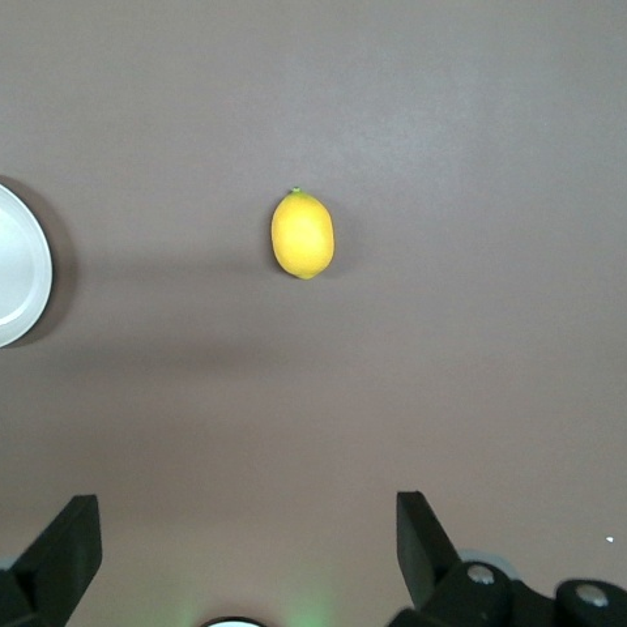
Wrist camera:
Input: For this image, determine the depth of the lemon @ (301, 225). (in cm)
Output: 49.7 centimeters
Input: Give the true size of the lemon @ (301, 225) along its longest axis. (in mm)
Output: 87 millimeters
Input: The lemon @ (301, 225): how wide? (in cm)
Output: 6.0 centimeters
